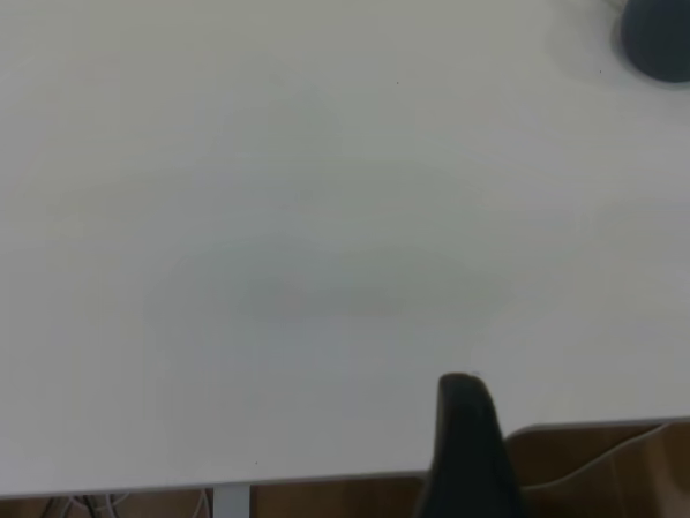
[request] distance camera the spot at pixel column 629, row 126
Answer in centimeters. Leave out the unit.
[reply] 55.6
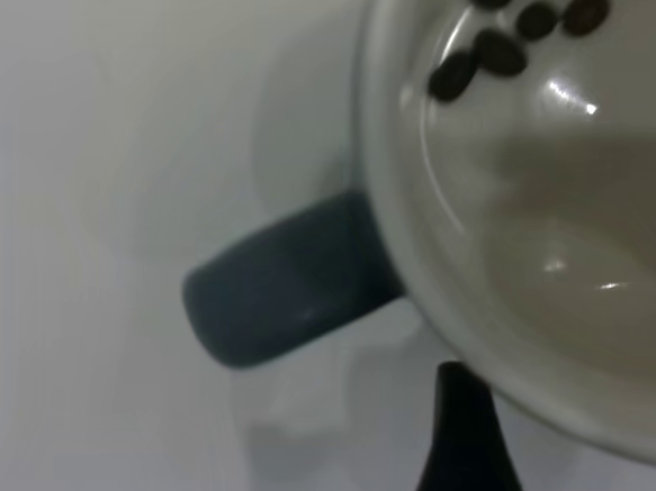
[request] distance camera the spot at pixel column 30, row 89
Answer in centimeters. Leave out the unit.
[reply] 18.9
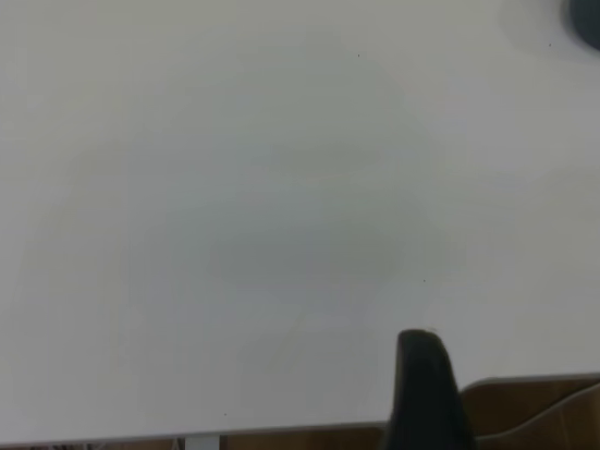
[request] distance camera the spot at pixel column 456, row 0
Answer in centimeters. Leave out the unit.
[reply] 60.0
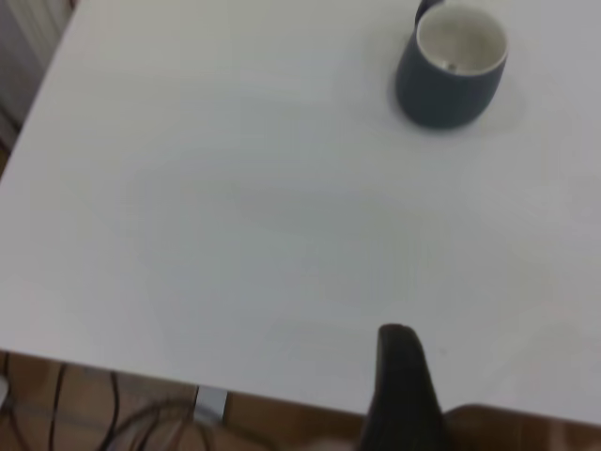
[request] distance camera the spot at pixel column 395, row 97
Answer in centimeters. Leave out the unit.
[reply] 57.4
